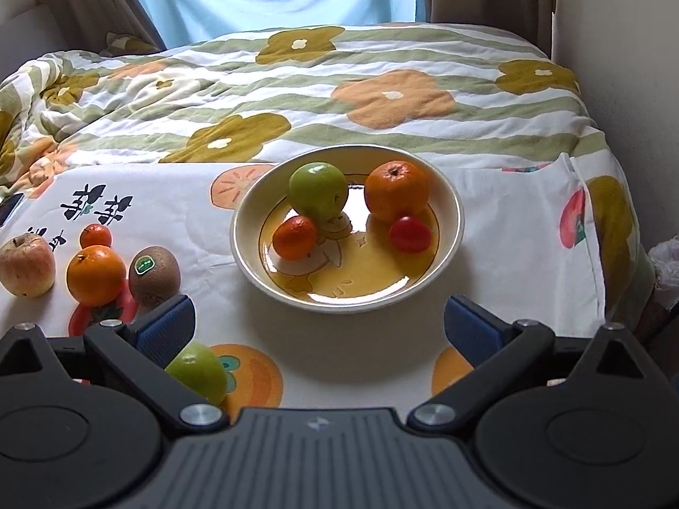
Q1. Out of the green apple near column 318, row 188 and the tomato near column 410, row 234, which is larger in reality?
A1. green apple

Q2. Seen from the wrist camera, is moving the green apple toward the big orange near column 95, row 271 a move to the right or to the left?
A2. left

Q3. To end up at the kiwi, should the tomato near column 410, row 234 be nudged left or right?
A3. left

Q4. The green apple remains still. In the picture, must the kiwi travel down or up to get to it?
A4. up

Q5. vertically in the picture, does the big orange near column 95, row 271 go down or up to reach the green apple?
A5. up

